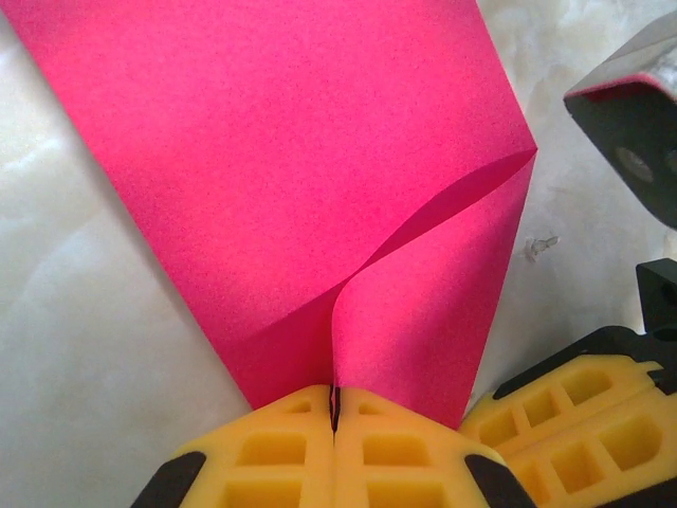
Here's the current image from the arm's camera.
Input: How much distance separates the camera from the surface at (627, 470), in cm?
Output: 7.4cm
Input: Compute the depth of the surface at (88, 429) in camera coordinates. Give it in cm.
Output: 7.4cm
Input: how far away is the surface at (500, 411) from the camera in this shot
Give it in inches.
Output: 4.3in
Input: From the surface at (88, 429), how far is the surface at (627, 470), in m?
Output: 0.098m
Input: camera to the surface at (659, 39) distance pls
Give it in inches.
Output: 2.9in
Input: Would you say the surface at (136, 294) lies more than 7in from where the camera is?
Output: no
